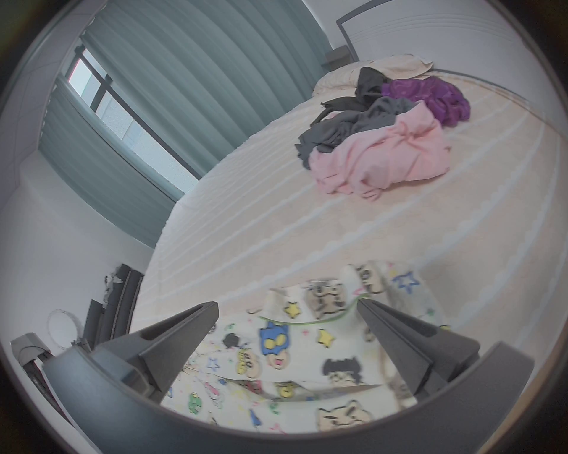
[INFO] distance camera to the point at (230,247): 35.2 cm
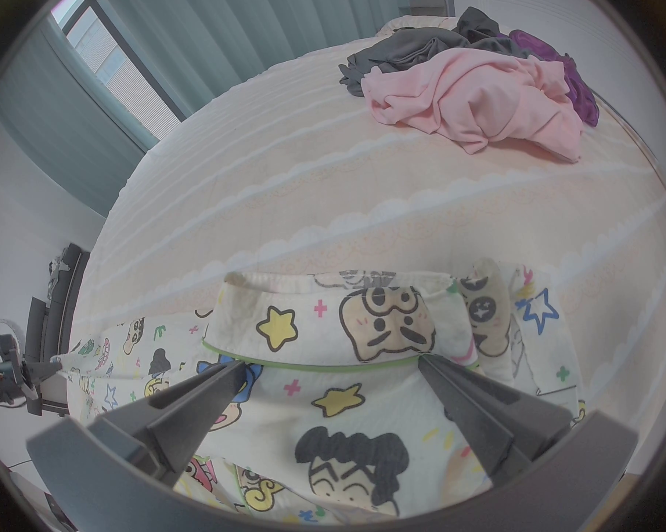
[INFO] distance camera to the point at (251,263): 12.8 cm
